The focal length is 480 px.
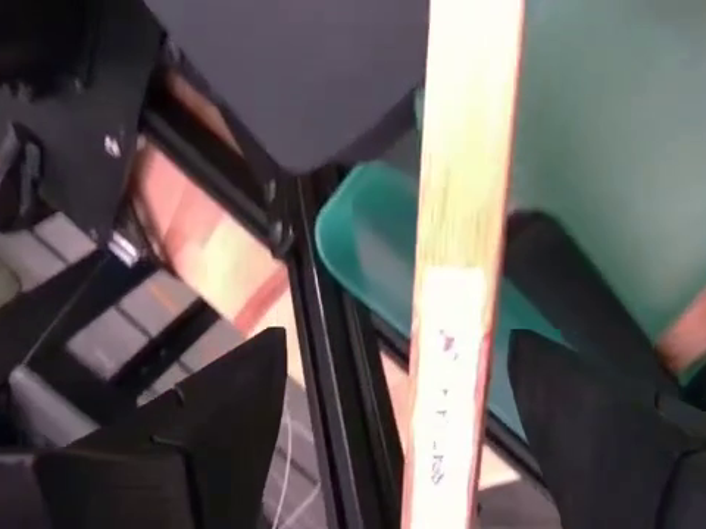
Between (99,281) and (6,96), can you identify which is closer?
(6,96)

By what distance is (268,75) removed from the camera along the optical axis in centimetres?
13.0

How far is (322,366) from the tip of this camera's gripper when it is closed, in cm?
5.8

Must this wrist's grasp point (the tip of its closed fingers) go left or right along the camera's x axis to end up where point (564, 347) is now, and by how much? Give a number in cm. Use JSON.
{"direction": "right", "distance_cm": 3.1}

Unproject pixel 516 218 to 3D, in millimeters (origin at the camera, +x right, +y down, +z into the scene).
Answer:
(65, -18, 188)

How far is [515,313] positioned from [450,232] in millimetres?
85

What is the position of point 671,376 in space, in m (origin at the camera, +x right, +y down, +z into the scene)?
(0.126, 0.045, 0.186)

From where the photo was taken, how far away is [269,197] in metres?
0.188

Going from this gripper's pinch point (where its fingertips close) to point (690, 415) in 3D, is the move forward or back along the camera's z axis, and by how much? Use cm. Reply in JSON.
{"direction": "back", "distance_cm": 4.4}

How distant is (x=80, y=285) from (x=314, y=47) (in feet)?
1.888

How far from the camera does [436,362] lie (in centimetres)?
9.9

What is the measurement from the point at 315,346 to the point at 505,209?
97 mm

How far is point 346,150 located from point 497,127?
51mm

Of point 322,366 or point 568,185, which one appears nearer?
point 322,366

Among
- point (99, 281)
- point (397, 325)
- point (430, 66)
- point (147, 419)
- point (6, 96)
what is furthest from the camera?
point (99, 281)

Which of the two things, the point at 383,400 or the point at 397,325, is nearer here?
the point at 383,400

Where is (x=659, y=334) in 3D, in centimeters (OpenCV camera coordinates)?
(13.0, 3.0, 20.1)

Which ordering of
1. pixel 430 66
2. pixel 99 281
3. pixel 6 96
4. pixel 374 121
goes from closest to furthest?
pixel 430 66 → pixel 374 121 → pixel 6 96 → pixel 99 281

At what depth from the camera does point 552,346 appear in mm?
91

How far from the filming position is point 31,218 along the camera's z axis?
335 mm

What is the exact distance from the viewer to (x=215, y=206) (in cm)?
27.8

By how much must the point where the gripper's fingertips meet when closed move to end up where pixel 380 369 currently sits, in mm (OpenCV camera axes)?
(0, 16, 54)

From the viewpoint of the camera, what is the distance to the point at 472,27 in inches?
3.30

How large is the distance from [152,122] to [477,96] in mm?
201

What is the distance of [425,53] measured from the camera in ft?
0.340

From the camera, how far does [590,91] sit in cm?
16.2

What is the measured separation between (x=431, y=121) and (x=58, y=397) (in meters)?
0.568
